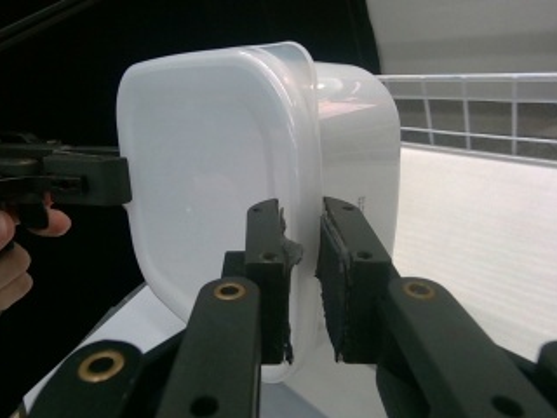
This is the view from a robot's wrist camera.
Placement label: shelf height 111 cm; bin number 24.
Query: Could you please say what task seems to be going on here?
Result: Grippers seem to be handling a plastic container, perhaps to put its lid on or take it off.
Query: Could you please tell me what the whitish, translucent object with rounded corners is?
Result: It is a plastic container with a lid.
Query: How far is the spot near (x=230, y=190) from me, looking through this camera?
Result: 6.2 in.
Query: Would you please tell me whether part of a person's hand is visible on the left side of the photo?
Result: Yes, it is.
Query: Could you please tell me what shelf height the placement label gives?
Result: 111 cm
